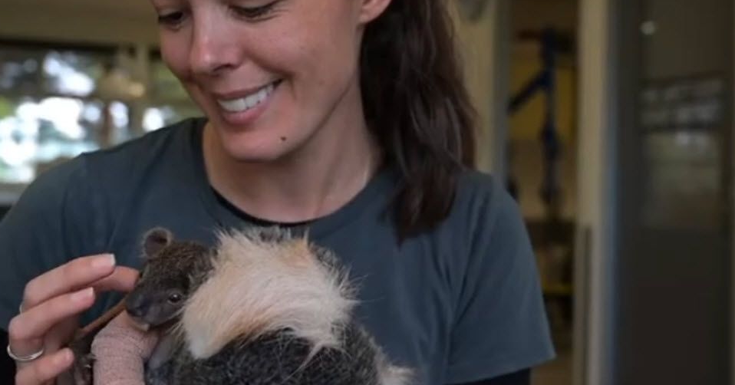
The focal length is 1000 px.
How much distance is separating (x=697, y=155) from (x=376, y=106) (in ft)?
11.0

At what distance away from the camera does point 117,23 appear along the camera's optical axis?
9529mm

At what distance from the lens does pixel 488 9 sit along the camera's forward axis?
234 inches

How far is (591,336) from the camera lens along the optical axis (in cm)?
475

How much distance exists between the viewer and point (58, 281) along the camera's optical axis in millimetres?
716

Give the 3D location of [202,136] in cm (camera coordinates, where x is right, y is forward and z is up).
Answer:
(-17, 101, 6)

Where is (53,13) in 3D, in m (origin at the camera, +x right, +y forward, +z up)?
(-2.94, 9.31, 1.68)

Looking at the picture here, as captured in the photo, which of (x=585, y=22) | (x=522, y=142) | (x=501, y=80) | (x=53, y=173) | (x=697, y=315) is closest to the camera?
(x=53, y=173)

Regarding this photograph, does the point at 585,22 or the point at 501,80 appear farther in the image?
the point at 501,80

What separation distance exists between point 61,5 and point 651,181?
6320 mm

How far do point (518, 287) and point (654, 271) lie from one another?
11.7 feet

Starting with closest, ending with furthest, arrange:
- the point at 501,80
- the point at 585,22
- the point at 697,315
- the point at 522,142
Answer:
the point at 697,315 → the point at 585,22 → the point at 501,80 → the point at 522,142

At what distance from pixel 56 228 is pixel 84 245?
3cm

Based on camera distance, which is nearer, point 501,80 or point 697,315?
point 697,315

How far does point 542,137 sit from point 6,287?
601 centimetres

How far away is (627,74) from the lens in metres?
4.60

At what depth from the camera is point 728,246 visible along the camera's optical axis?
3.86 meters

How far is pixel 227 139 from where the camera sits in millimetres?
826

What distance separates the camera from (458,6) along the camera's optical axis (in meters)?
1.23

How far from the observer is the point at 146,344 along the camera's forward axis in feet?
2.16

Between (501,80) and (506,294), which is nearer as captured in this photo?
(506,294)

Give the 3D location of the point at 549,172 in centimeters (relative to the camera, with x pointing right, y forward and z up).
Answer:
(126, 690, 14)

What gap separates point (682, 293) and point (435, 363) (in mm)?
3441
